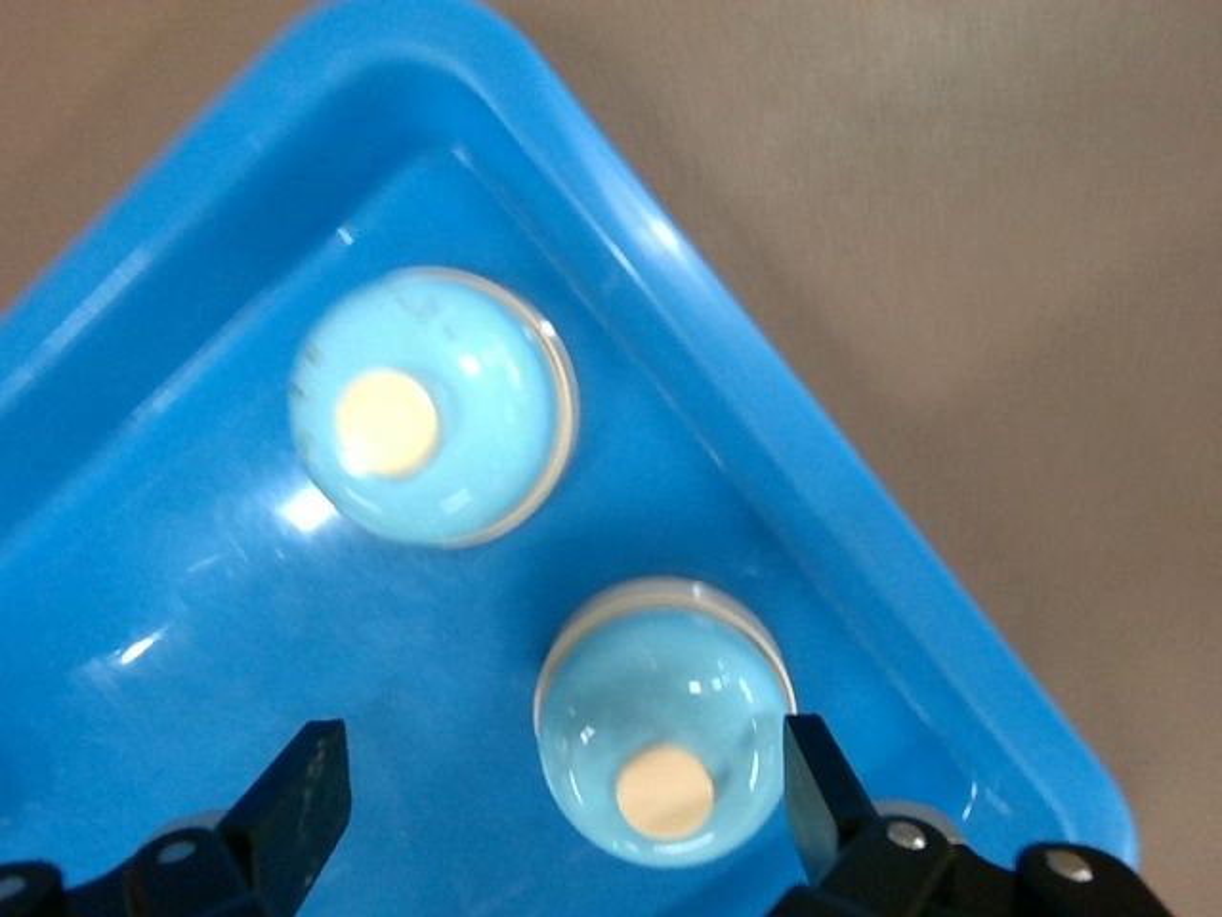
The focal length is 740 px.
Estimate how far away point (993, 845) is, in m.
0.18
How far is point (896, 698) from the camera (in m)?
0.19
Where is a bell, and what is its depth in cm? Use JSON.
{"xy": [663, 747], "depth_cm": 15.1}
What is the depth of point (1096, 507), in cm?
17.9
